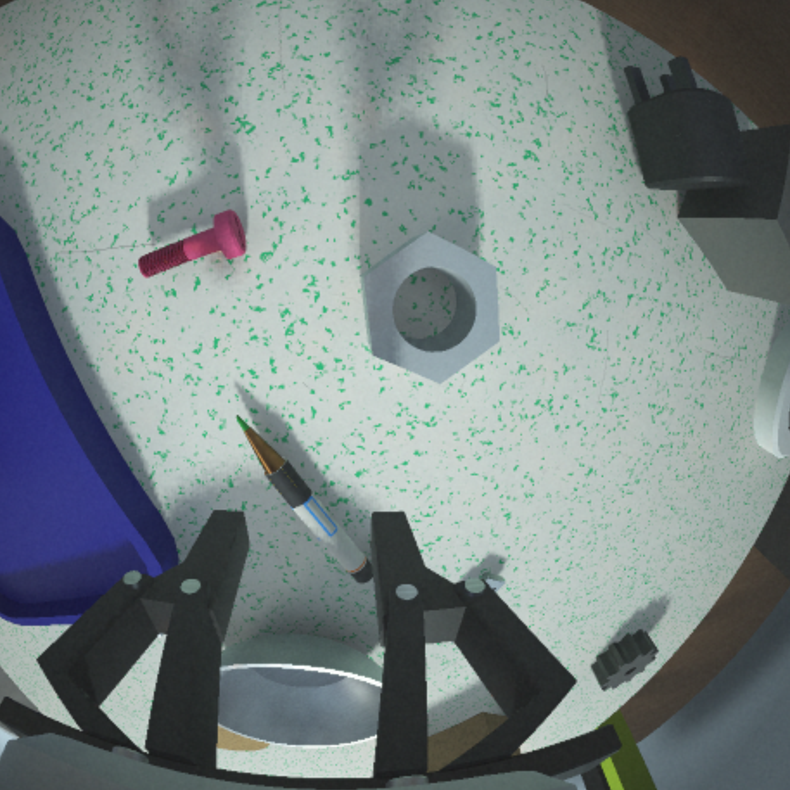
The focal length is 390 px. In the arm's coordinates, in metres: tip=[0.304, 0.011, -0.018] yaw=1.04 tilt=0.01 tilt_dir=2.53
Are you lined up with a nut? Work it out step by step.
Nut: at (464, 325)
Where the gripper would land: (315, 465)
Gap right in the image ≈ 0.049 m
Gap up in the image ≈ 0.055 m
Image right, in the arm's axes = (cos(yaw), sin(yaw)) = (cos(1.04), sin(1.04)) = (0.506, 0.862)
Image up, in the arm's axes = (-sin(yaw), cos(yaw)) = (-0.862, 0.506)
Move = gap right × image right + gap up × image up = 0.049 × (0.506, 0.862) + 0.055 × (-0.862, 0.506) = (-0.023, 0.070) m
Target = tip + move = (0.304, 0.011) + (-0.023, 0.070) = (0.281, 0.081) m
Distance to move = √((-0.023)² + 0.070²) = 0.074 m
Lined up (within 0.02 m)? 0.074 ≥ 0.02, so no
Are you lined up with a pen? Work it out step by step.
Pen: at (308, 507)
Where the gripper would land: (315, 465)
Gap right in the image ≈ -0.002 m
Gap up in the image ≈ -0.012 m
Image right, in the arm's axes = (cos(yaw), sin(yaw)) = (cos(1.04), sin(1.04)) = (0.506, 0.862)
Image up, in the arm's axes = (-sin(yaw), cos(yaw)) = (-0.862, 0.506)
Move = gap right × image right + gap up × image up = -0.002 × (0.506, 0.862) + (-0.012) × (-0.862, 0.506) = (0.009, -0.008) m
Target = tip + move = (0.304, 0.011) + (0.009, -0.008) = (0.313, 0.003) m
Distance to move = √(0.009² + (-0.008)²) = 0.012 m
Lined up (within 0.02 m)? 0.012 < 0.02, so yes
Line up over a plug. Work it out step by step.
Plug: at (678, 135)
Where the gripper would land: (315, 465)
Gap right in the image ≈ 0.121 m
Gap up in the image ≈ 0.129 m
Image right, in the arm's axes = (cos(yaw), sin(yaw)) = (cos(1.04), sin(1.04)) = (0.506, 0.862)
Image up, in the arm's axes = (-sin(yaw), cos(yaw)) = (-0.862, 0.506)
Move = gap right × image right + gap up × image up = 0.121 × (0.506, 0.862) + 0.129 × (-0.862, 0.506) = (-0.050, 0.170) m
Target = tip + move = (0.304, 0.011) + (-0.050, 0.170) = (0.254, 0.181) m
Distance to move = √((-0.050)² + 0.170²) = 0.177 m
Lined up to begin with (within 0.02 m)? 0.177 ≥ 0.02, so no
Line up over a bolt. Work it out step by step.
Bolt: at (197, 246)
Where the gripper would land: (315, 465)
Gap right in the image ≈ -0.033 m
Gap up in the image ≈ 0.082 m
Image right, in the arm's axes = (cos(yaw), sin(yaw)) = (cos(1.04), sin(1.04)) = (0.506, 0.862)
Image up, in the arm's axes = (-sin(yaw), cos(yaw)) = (-0.862, 0.506)
Move = gap right × image right + gap up × image up = -0.033 × (0.506, 0.862) + 0.082 × (-0.862, 0.506) = (-0.087, 0.013) m
Target = tip + move = (0.304, 0.011) + (-0.087, 0.013) = (0.217, 0.024) m
Distance to move = √((-0.087)² + 0.013²) = 0.088 m
Lined up to begin with (within 0.02 m)? 0.088 ≥ 0.02, so no
